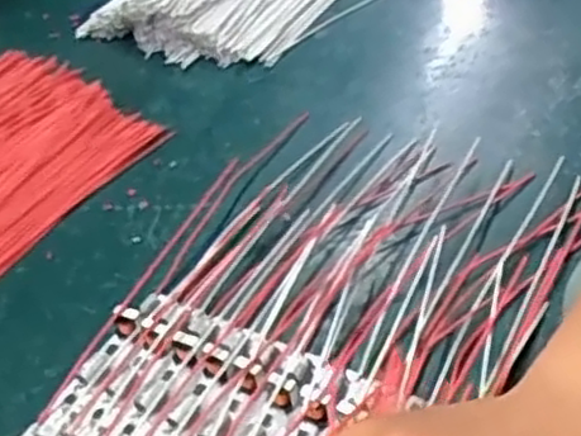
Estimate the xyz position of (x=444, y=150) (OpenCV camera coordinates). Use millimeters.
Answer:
(76, -33, 424)

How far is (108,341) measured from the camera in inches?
13.94

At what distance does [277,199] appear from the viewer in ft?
1.341

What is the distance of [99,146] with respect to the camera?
1.470ft

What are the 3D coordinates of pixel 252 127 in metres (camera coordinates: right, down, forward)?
(-0.020, -0.049, 0.461)

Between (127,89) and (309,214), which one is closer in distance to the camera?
(309,214)

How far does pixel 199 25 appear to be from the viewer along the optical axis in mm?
513

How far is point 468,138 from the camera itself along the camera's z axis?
0.428 m

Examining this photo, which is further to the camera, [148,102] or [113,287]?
[148,102]

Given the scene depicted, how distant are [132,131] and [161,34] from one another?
86 millimetres

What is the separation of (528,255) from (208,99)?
20.5cm

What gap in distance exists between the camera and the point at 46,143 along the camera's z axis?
44.1 cm

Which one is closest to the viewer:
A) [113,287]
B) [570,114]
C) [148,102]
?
[113,287]

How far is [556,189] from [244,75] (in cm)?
19.5

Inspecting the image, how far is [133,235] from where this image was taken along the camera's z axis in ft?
1.348

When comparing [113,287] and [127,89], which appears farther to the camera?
[127,89]

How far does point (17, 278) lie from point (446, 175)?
206mm

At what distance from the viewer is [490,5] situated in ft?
1.717

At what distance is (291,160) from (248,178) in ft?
0.080

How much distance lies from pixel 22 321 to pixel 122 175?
0.098m

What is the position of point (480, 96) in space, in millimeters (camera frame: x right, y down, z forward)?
(100, -64, 456)

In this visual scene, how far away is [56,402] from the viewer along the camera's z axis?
334 millimetres

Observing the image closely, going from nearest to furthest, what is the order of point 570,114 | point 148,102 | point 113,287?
1. point 113,287
2. point 570,114
3. point 148,102
